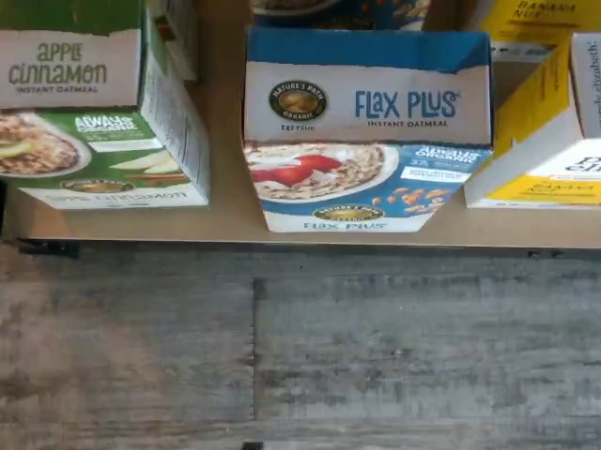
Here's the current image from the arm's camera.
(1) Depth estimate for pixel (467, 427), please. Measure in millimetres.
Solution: Around 526 mm.
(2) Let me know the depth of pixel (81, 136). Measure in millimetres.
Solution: Around 302 mm.
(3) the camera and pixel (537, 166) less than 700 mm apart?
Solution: Yep.
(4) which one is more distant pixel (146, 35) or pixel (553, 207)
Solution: Pixel (553, 207).
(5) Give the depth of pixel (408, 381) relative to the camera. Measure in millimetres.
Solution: Around 533 mm.
